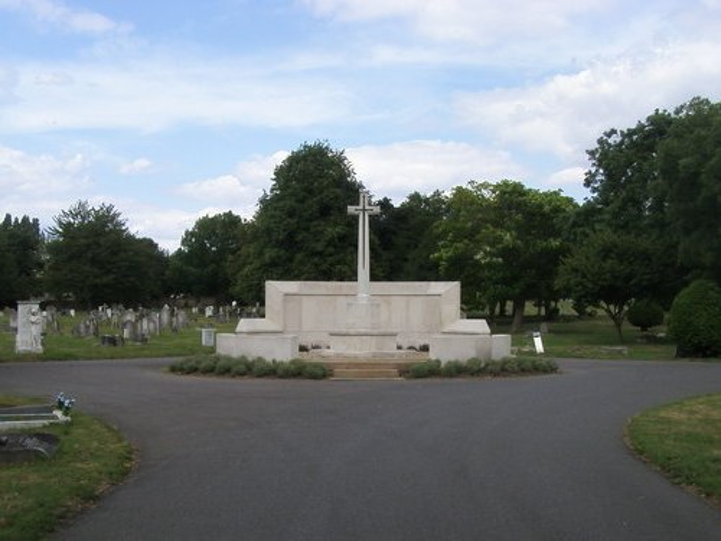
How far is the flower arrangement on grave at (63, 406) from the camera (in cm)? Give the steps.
Edge pixels: (69, 395), (61, 415)
Actual size ~ 30.8 cm
Size in pixels = sqrt((69 - 61)**2 + (415 - 395)**2) = 22 px
Focal length ~ 900 px
Distance = focal length * actual size / size in pixels = 900 * 30.8 / 22 = 1260.0 cm
